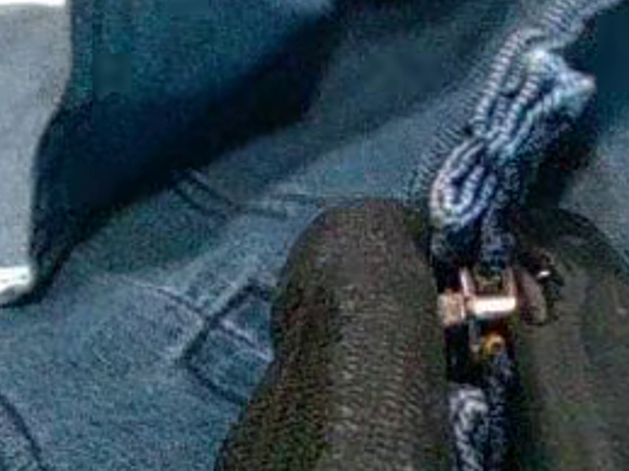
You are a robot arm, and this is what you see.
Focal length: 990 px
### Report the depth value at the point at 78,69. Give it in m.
0.196 m.

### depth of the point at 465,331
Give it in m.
0.079 m.

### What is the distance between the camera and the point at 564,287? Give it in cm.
7.6 cm.

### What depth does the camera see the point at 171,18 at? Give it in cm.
20.7 cm.

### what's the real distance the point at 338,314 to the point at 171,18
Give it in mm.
150 mm.

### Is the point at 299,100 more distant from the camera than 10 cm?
Yes.

